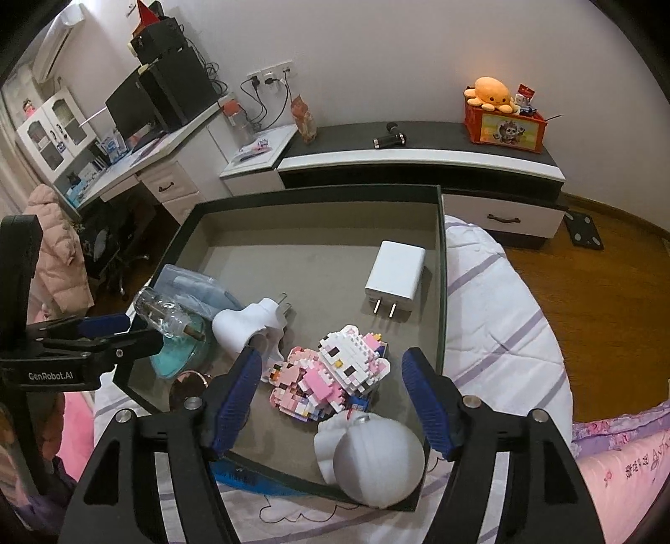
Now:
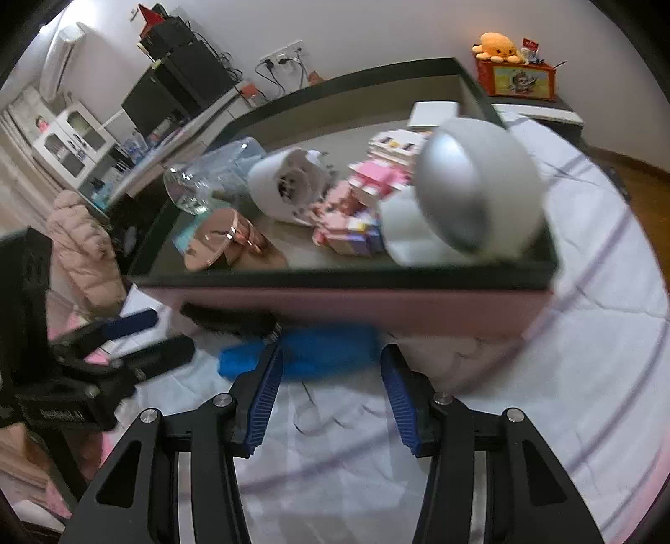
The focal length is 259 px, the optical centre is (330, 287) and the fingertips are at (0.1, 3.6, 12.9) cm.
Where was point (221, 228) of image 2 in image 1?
[191, 394]
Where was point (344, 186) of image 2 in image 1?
[295, 369]
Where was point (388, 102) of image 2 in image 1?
[358, 219]
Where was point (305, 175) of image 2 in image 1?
[264, 336]
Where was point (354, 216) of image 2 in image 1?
[301, 400]
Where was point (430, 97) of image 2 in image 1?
[401, 225]
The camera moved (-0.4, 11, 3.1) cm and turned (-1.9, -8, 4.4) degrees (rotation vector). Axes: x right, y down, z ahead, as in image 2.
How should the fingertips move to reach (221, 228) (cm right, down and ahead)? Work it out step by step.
Match in image 1: (191, 394)
Lens distortion: too large to triangulate
Depth by eye ≈ 13.2 cm
Right of the camera ≈ -6.0 cm
Down from the camera ≈ -3.3 cm
From the fingertips = (right, down, depth) - fingertips = (-6.0, -3.3, 13.2) - (0.1, 3.6, 12.9) = (-6.1, -6.9, 0.3) cm
Is that point where the fingertips would close? no
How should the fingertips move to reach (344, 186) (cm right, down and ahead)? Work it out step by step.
Match in image 1: (295, 369)
Lens distortion: small
Corrected for the turn = (295, 369) rotated by (1.9, 8, -4.4) degrees = (337, 360)
Parallax in y = 360 - 186 = 174 px
Pixels from centre = 360 - 287 = 73 px
Depth = (focal length * move down - pixels from centre * move ahead) / parallax = (259 * 11 - 73 * 3.1) / 174 = (2849 - 226.3) / 174 = 2622.7 / 174 = 15.1 cm
Right of the camera ≈ 0.9 cm
Down from the camera ≈ -6.2 cm
From the fingertips = (right, down, depth) - fingertips = (0.9, -6.2, 15.1) - (0.1, 3.6, 12.9) = (0.8, -9.8, 2.2) cm
Is that point where the fingertips would close? no
